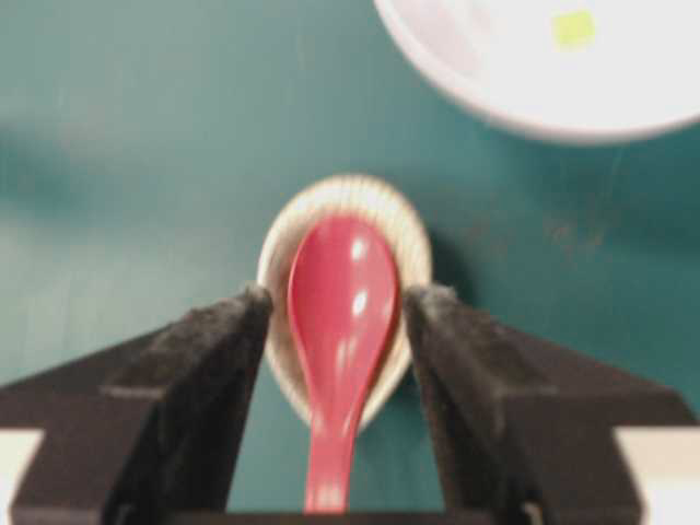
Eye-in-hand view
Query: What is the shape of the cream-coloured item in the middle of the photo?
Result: It is a rounded oval, longer than it is wide.
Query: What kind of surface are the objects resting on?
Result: A smooth dark teal surface
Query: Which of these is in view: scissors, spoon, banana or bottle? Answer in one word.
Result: Spoon
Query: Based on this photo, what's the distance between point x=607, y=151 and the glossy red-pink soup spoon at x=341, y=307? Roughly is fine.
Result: 5 inches.
